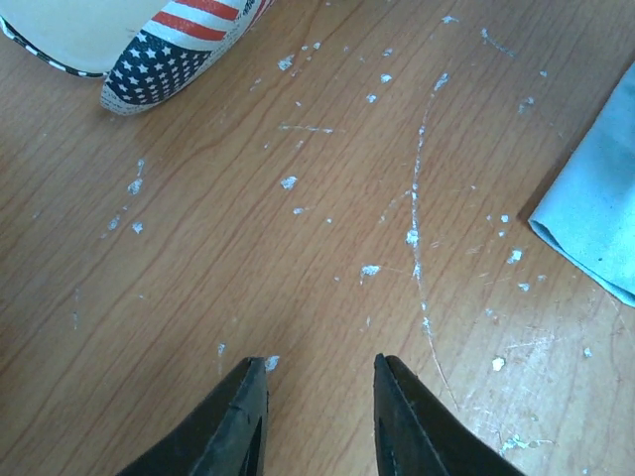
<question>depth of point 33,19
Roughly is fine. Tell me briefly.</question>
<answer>Roughly 0.14 m.</answer>
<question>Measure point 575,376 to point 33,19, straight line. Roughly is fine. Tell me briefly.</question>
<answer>Best guess: 0.23 m.</answer>
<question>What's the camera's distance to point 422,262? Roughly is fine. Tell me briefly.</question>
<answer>Roughly 0.15 m from the viewpoint.</answer>
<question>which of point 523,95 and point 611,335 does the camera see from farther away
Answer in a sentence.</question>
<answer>Point 523,95 is more distant.</answer>
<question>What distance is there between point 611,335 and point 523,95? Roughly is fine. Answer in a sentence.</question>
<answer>That's roughly 0.10 m.</answer>
